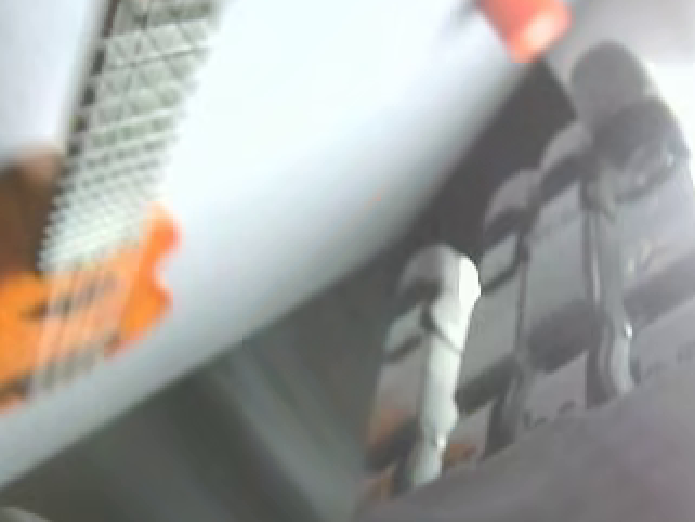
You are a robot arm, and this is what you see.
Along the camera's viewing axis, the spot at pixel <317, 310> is seventy-four centimetres out.
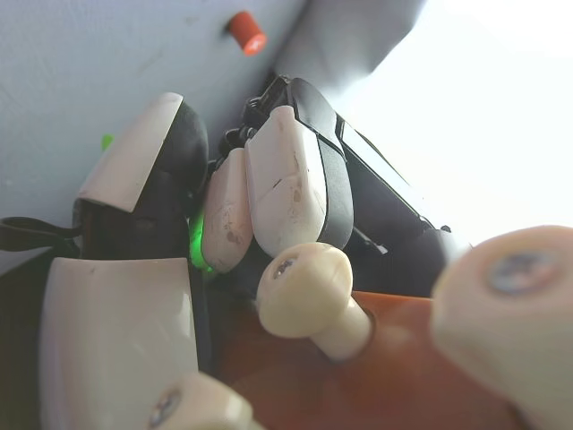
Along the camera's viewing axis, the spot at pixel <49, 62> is twenty-two centimetres out.
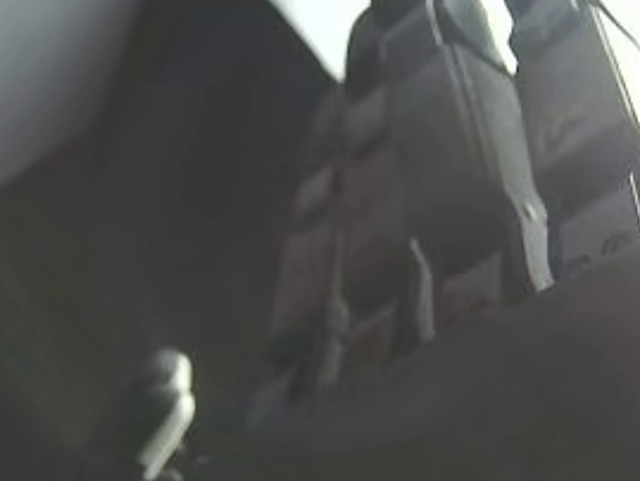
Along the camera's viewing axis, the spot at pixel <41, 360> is seventy-five centimetres out.
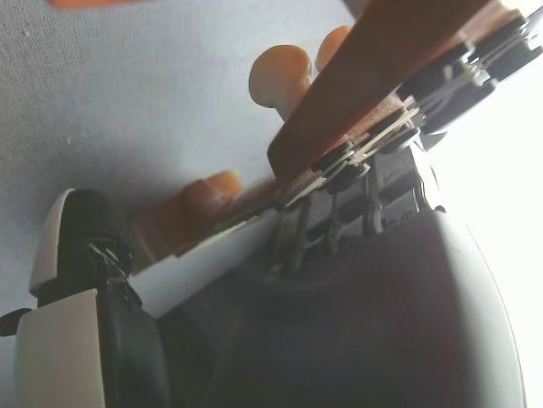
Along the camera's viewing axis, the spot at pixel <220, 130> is twenty-six centimetres out.
